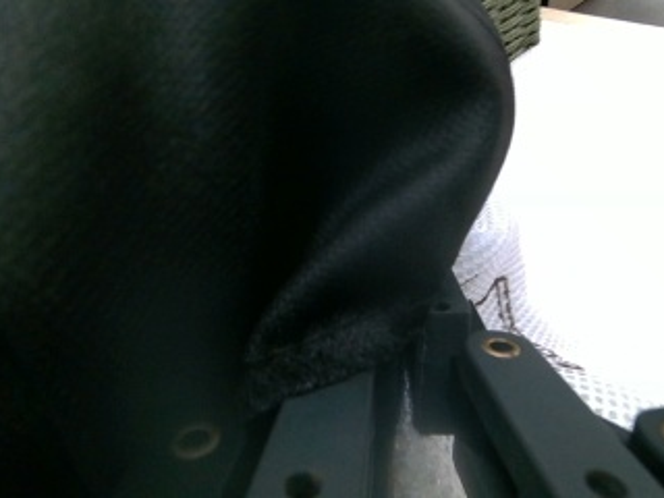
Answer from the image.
(1) Does the camera see the surface at (592,77) from a shorter distance than the surface at (469,330)?
Solution: Nope.
(2) The surface at (465,368) or the surface at (660,279): which one is farther away from the camera?
Solution: The surface at (660,279).
(3) what is distance between the surface at (540,117) and the surface at (465,368)
Measure in mm.
Solution: ~281 millimetres.
(4) Could you tell me how far apart the surface at (469,330) and the surface at (592,77) really are (mm)?
Solution: ~307 millimetres.
(5) Could you figure out which of the surface at (540,117) and the surface at (451,413) is farther away?
Solution: The surface at (540,117).
(6) what is distance between the surface at (563,386) and the surface at (451,413)
Measure in mm.
Solution: ~24 millimetres.
(7) Say the depth of the surface at (563,386). Measure in mm.
Solution: ~62 millimetres.
